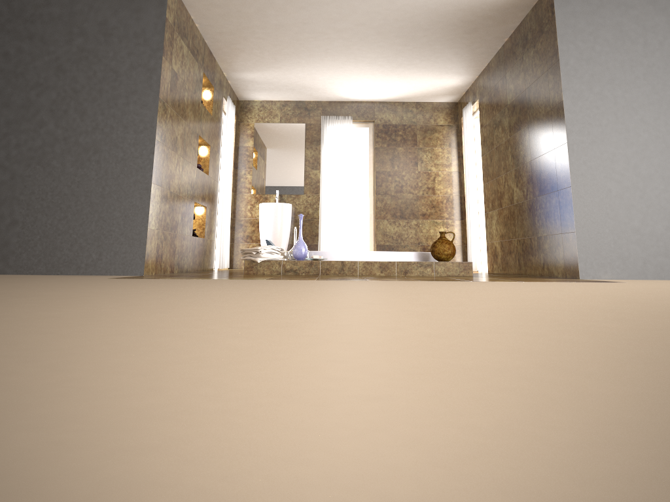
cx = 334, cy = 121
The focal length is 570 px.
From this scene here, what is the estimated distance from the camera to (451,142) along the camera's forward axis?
27.9 ft

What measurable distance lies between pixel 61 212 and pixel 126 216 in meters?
0.51

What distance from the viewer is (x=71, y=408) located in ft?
1.52

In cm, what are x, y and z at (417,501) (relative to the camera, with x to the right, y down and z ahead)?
(4, 20, 29)

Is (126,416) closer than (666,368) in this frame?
Yes

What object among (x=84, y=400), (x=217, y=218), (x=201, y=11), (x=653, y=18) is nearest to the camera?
(x=84, y=400)

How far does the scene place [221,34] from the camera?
614 centimetres

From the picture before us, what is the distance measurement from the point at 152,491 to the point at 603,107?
16.2ft

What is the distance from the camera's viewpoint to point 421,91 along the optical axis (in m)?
8.14

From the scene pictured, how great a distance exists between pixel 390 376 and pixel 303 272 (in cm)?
446

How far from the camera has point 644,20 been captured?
15.9ft

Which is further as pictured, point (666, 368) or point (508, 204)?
point (508, 204)

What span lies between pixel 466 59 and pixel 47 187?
4687mm

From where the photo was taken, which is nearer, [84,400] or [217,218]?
[84,400]

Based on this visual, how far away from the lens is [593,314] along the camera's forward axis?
4.51ft

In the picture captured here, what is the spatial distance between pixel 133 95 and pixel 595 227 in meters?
3.85

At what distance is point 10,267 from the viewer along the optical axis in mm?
4332

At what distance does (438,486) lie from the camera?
1.02 feet

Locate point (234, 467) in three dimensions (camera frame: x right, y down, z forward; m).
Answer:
(-0.06, 0.21, 0.33)

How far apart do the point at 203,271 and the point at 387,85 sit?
137 inches

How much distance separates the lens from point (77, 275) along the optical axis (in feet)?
14.1

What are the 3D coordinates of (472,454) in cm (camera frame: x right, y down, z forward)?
(9, 21, 36)

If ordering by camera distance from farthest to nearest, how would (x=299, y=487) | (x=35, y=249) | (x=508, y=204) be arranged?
1. (x=508, y=204)
2. (x=35, y=249)
3. (x=299, y=487)
